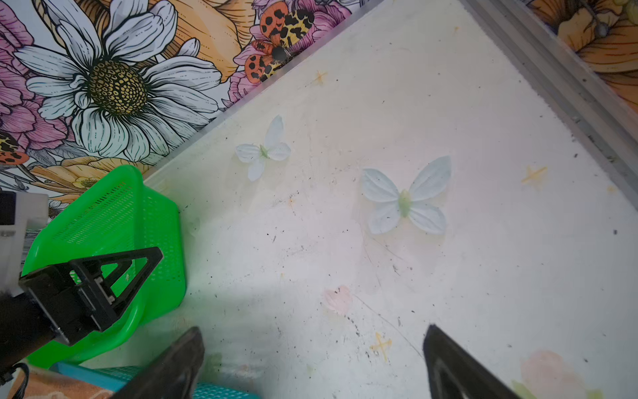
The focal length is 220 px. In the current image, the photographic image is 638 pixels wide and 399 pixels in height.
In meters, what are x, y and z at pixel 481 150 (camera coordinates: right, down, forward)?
(0.187, -0.063, 0.248)

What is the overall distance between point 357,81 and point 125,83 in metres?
0.382

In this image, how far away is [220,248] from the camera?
378 millimetres

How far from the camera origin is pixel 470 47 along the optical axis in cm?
27.6

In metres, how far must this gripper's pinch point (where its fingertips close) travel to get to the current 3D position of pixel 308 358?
0.222

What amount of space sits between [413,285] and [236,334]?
0.841ft

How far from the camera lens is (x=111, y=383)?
26.2 cm

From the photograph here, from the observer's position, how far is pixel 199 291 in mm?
377

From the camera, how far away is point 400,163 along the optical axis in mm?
283

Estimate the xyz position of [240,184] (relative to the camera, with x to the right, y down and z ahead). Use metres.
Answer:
(-0.127, -0.042, 0.389)

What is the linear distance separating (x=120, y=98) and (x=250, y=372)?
0.474 metres

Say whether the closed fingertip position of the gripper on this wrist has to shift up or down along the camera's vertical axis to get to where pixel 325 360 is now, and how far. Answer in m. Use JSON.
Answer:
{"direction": "down", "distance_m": 0.119}

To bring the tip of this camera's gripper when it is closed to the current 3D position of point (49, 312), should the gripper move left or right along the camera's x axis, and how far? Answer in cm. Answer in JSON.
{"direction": "left", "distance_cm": 22.6}

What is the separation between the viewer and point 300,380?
0.278 m

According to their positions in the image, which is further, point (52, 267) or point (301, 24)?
point (301, 24)

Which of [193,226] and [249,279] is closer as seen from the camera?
[249,279]

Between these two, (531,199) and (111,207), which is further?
(111,207)

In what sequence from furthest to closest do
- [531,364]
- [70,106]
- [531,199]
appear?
[70,106] → [531,199] → [531,364]

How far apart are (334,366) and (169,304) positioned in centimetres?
27.0

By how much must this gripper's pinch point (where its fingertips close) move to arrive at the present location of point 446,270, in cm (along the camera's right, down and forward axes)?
(14.4, 1.0, 14.5)

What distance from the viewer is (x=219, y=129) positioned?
1.455 ft

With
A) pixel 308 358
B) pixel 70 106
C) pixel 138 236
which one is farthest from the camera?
pixel 70 106

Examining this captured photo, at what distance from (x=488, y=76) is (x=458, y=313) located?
0.830ft

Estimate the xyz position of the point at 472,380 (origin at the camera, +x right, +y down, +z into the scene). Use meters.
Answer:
(0.046, 0.046, 0.065)

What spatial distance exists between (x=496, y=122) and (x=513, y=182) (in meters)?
0.067

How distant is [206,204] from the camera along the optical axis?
41.4 cm

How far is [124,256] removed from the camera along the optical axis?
0.236m
